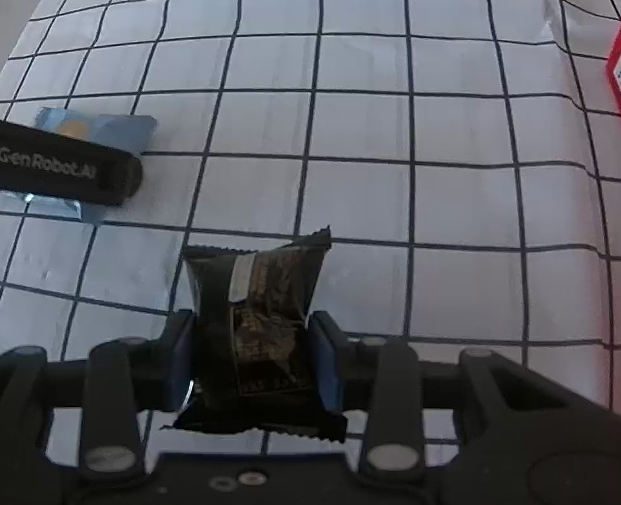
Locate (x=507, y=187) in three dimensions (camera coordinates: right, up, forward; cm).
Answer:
(8.8, 2.7, 19.9)

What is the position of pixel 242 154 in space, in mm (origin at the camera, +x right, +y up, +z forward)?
(-32, 46, 220)

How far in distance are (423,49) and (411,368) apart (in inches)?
7.66

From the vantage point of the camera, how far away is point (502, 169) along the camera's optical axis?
20.2cm

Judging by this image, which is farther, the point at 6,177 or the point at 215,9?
the point at 215,9

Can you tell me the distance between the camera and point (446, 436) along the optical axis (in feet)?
0.517

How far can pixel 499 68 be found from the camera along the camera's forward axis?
22.0 cm

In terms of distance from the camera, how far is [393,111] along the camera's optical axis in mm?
219

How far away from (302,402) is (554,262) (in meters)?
0.126

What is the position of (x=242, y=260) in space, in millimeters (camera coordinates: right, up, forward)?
(-19, -2, 135)

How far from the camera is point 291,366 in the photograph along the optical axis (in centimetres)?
12.5

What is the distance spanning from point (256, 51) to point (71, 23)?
0.146 m

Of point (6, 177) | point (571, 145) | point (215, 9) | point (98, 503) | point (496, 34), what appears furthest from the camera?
point (215, 9)

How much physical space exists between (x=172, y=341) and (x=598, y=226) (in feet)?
0.604

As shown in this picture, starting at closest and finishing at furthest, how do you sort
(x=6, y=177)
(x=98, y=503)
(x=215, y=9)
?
(x=98, y=503)
(x=6, y=177)
(x=215, y=9)

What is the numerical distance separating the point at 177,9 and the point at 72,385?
25.2 cm

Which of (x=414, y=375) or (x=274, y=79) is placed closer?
(x=414, y=375)

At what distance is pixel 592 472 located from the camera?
0.053 metres

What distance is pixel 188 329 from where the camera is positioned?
0.120 m

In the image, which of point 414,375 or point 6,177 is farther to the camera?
point 6,177

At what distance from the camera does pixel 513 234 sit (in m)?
0.192

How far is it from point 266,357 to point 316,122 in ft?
0.432

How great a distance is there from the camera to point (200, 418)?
0.397ft
